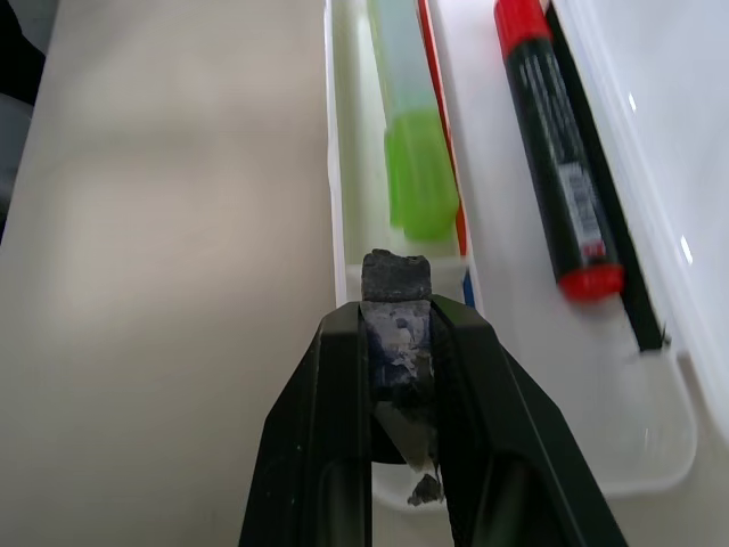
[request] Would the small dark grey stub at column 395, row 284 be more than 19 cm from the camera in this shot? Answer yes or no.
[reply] No.
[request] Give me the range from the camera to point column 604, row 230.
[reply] 13.4 cm.
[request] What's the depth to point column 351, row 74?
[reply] 17.0 cm.
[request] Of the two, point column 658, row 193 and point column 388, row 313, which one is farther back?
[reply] Point column 658, row 193.
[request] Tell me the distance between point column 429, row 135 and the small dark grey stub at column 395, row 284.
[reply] 7.7 cm.
